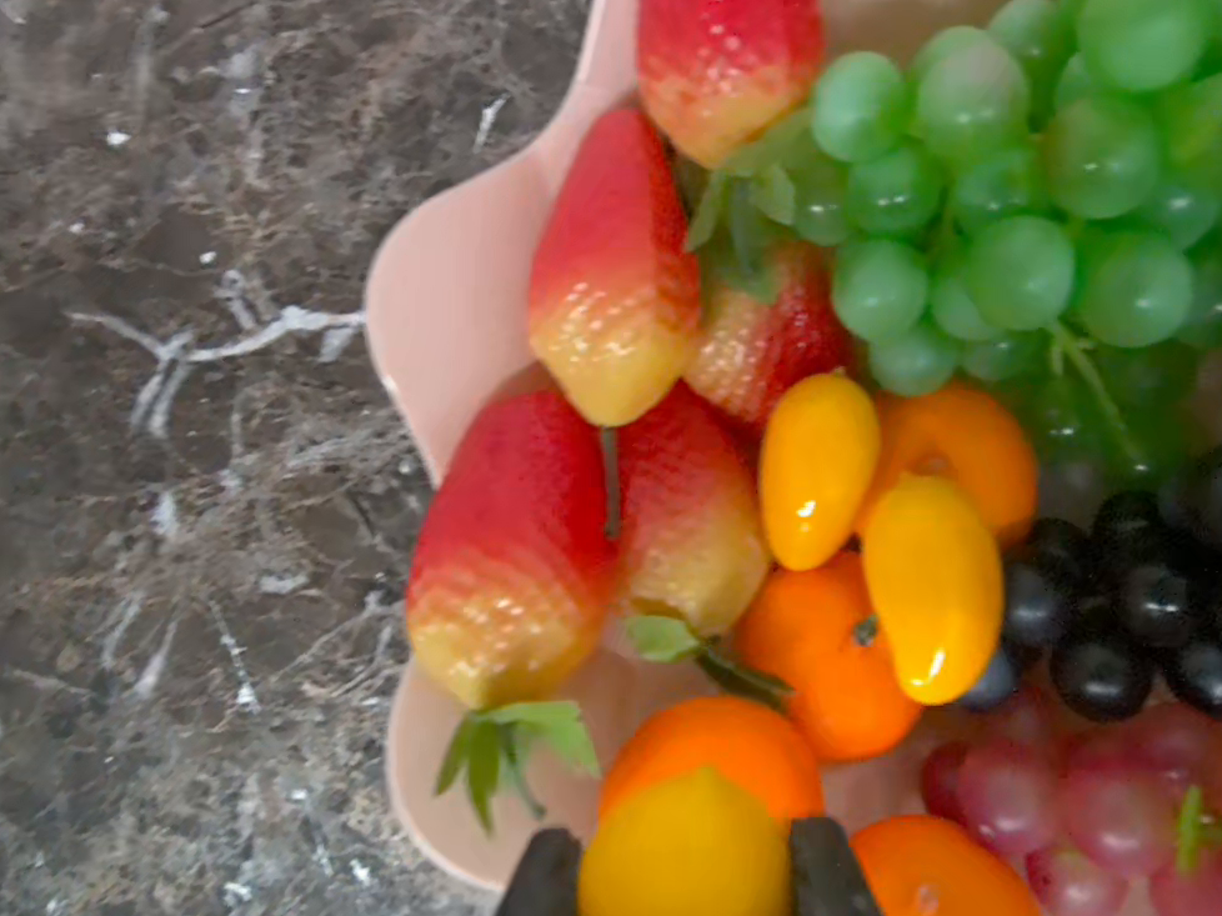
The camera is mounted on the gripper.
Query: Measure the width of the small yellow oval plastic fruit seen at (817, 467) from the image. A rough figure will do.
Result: 0.02 m
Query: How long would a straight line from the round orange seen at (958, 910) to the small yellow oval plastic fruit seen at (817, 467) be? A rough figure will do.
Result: 0.08 m
